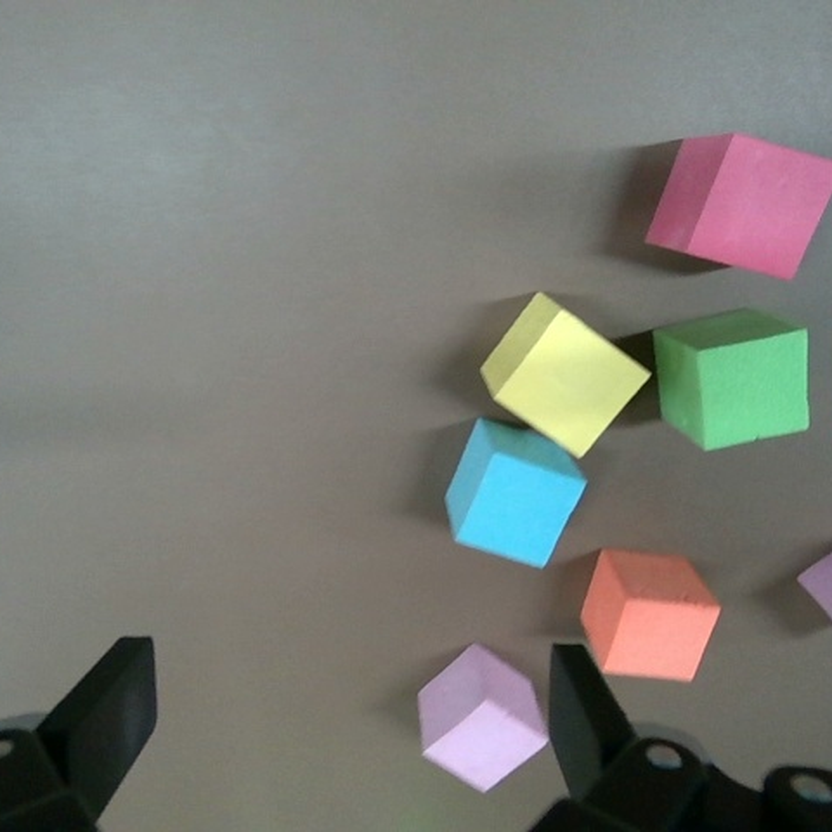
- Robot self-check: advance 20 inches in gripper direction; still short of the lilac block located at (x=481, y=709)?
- No.
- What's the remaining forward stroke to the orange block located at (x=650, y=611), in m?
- 0.254 metres.
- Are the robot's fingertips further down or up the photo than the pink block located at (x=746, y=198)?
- Down.
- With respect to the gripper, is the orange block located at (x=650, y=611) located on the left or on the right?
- Right.
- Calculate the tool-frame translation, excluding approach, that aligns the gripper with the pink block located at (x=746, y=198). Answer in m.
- Right by 0.185 metres, then up by 0.159 metres.
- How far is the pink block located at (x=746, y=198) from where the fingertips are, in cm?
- 30.5 centimetres.
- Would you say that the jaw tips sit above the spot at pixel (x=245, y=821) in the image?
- Yes.
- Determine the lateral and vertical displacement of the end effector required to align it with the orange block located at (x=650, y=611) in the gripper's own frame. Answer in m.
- Right by 0.172 metres, then down by 0.079 metres.
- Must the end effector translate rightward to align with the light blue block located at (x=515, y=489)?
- Yes.
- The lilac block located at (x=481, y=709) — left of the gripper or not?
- No.
